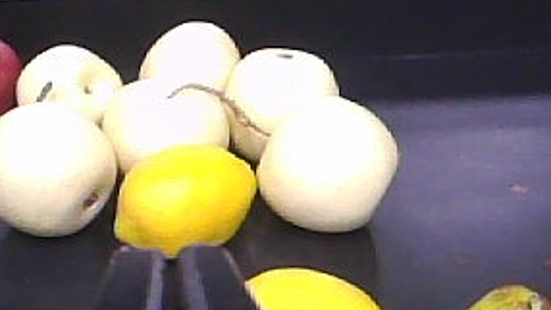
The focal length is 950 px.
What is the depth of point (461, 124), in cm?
69.3
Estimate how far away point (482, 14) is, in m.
0.783
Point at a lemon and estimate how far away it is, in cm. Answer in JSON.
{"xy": [185, 197], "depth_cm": 54.3}
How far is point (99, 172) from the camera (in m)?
0.581
